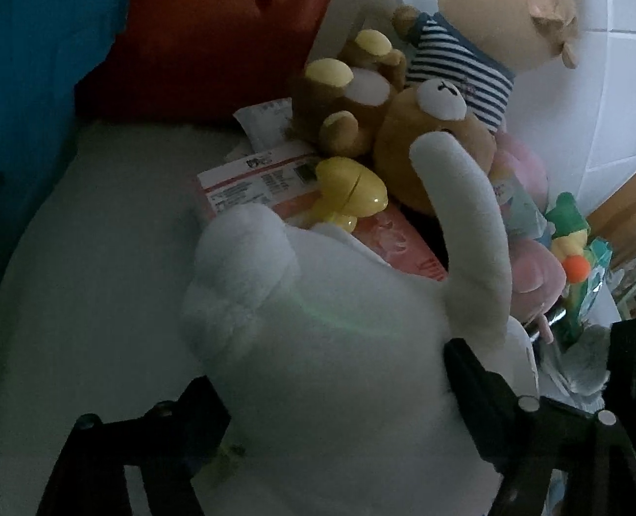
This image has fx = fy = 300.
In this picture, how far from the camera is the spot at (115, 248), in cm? Around 19.3 centimetres.
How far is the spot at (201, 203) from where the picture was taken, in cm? Around 18.7 centimetres.
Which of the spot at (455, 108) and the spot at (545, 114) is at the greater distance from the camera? The spot at (545, 114).
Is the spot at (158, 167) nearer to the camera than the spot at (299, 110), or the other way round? The spot at (299, 110).
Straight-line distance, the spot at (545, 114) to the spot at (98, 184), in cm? Around 71.7 centimetres.
